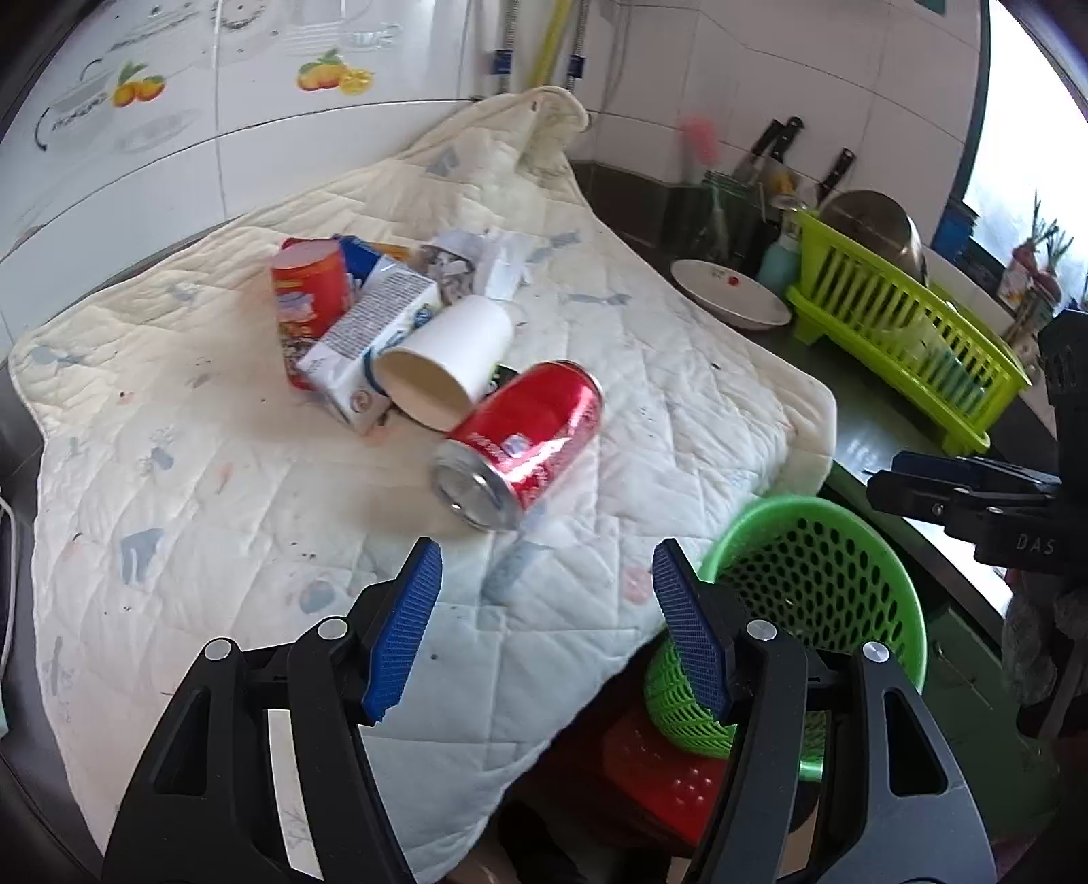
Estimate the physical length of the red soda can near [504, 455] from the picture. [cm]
12.0
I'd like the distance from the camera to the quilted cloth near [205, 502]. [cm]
22.1
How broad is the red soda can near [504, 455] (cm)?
6.0
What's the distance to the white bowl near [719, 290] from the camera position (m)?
0.569
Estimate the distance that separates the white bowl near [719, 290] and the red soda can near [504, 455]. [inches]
20.1
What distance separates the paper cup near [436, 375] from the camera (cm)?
25.3
